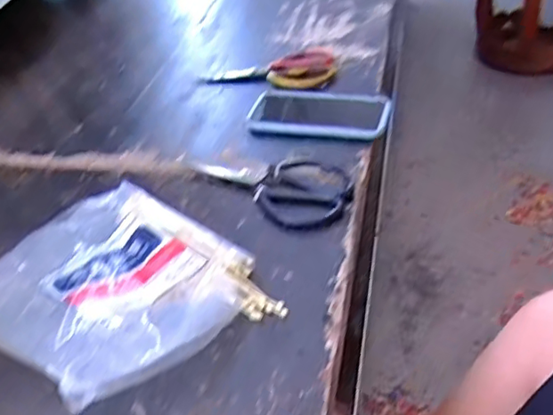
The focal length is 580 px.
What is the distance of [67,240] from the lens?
1.888ft

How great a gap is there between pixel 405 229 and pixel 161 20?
0.692 metres

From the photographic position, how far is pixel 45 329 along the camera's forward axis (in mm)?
465

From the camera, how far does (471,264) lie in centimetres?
123.3

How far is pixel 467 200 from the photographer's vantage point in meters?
1.389

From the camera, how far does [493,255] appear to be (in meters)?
1.245

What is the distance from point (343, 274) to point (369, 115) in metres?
0.303

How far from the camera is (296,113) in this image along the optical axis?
776 mm

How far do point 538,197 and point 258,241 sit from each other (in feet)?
3.287

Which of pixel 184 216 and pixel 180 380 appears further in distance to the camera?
pixel 184 216

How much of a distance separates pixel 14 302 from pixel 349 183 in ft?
1.125

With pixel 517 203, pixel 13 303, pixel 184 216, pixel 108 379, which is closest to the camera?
pixel 108 379

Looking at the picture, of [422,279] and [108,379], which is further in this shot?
[422,279]

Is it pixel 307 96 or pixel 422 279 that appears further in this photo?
pixel 422 279

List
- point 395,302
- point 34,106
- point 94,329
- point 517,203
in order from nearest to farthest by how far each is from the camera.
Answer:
point 94,329, point 34,106, point 395,302, point 517,203

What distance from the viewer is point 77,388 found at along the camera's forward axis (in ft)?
1.297

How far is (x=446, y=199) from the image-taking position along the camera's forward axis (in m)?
1.383

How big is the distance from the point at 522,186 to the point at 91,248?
45.26 inches

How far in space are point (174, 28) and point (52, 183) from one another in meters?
0.629

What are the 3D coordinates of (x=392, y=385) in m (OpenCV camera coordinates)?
(0.209, 0.320, 1.045)

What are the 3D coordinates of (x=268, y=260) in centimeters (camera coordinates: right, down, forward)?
(-0.7, 5.0, 54.7)

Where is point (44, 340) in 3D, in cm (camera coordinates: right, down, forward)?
(-18.0, 10.3, 45.3)

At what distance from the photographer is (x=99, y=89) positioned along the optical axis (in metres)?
0.877
